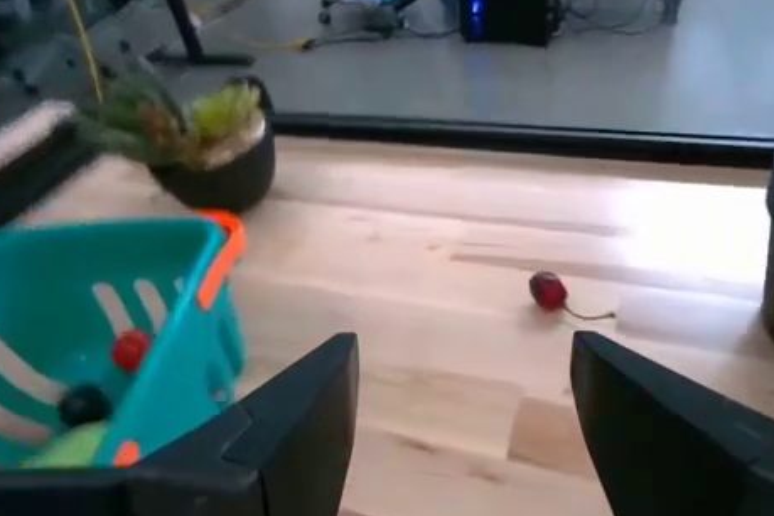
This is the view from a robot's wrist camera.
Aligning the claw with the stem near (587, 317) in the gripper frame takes 9cm right and 9cm down.
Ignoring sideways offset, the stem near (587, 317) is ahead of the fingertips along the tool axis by 20cm.
